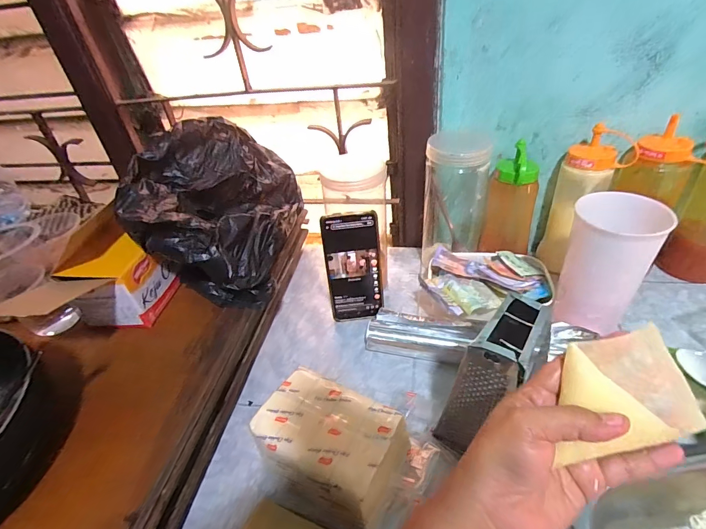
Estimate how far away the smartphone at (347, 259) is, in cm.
53.5
